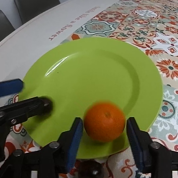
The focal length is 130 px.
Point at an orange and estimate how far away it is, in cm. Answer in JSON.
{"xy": [105, 122], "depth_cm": 10.3}
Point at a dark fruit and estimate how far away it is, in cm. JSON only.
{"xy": [90, 171], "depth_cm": 10.8}
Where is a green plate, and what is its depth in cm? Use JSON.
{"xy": [86, 75], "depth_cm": 21.2}
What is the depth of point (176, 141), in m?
0.140
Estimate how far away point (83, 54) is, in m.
0.241
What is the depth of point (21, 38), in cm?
34.0
